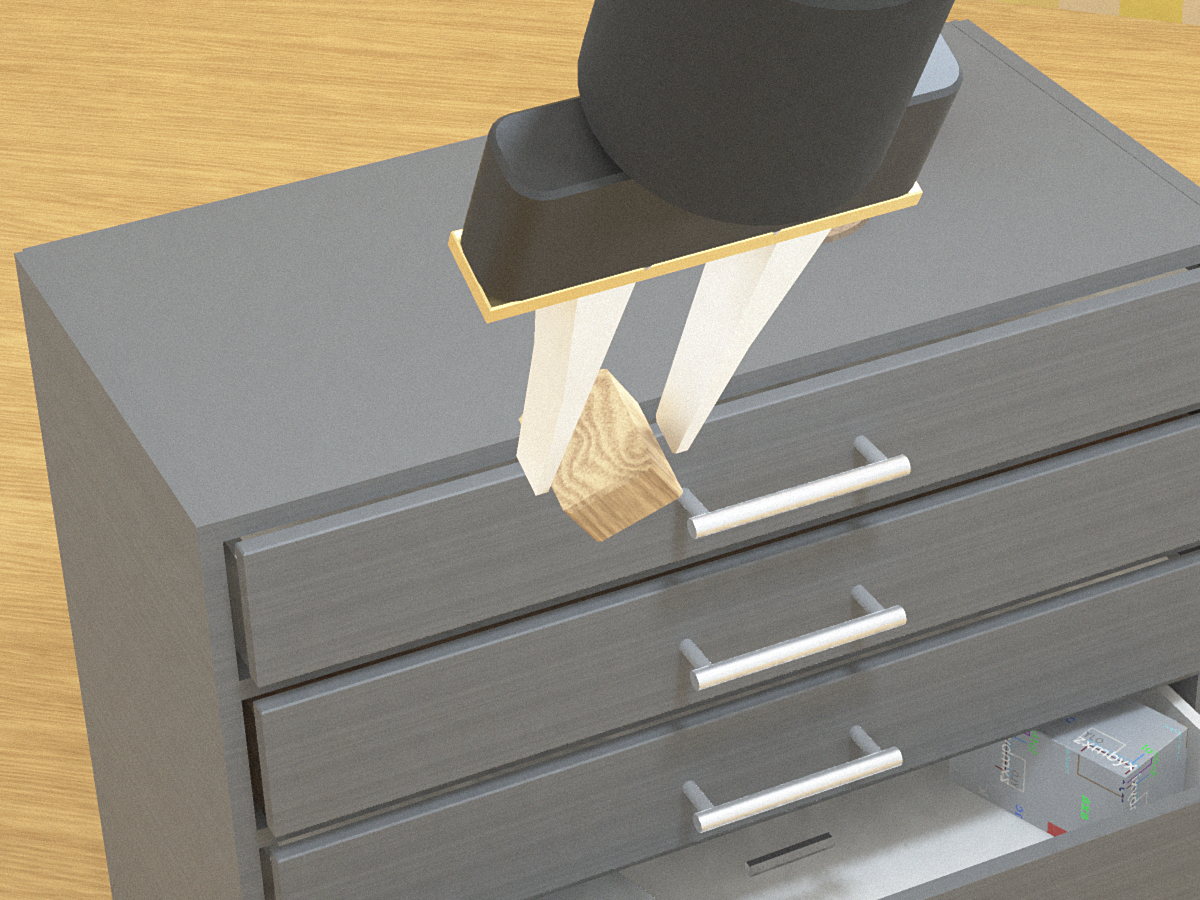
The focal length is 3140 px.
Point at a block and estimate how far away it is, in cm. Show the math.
Pixel: (612, 464)
Endpoints: (552, 482), (650, 428)
Size in pixels = sqrt((650 - 552)^2 + (482 - 428)^2) = 112 px
True size: about 3.1 cm
Depth = focal length * true size / size in pixels = 3140 * 3.1 / 112 = 86.9 cm
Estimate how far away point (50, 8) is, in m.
3.181
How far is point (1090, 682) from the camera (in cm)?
182.5
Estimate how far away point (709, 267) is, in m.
0.778
